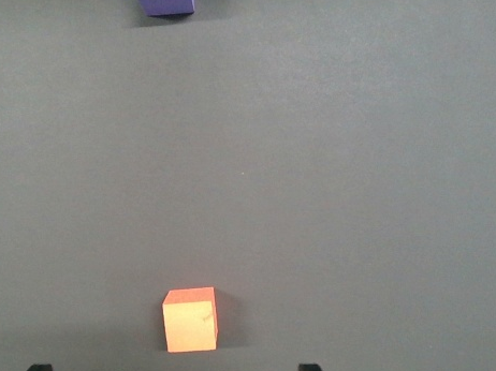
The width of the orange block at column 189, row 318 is 67 mm.
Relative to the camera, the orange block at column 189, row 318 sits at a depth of 506 mm.
